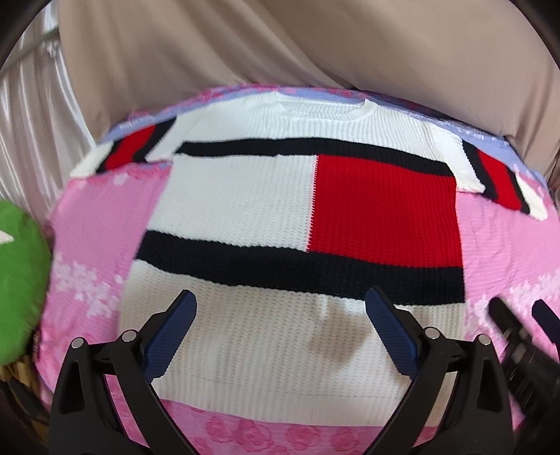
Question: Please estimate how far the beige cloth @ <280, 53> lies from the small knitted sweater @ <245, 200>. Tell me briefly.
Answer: Around 39.1cm.

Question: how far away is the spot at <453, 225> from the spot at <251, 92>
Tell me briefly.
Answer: Roughly 52.8cm in a straight line.

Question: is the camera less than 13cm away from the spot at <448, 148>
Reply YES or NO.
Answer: NO.

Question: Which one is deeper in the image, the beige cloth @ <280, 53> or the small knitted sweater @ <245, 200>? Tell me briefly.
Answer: The beige cloth lies farther out.

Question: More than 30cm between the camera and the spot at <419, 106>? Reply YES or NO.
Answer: YES.

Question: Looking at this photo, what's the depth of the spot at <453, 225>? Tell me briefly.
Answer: 22.0cm, roughly.

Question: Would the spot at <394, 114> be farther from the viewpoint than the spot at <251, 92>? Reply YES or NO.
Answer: NO.

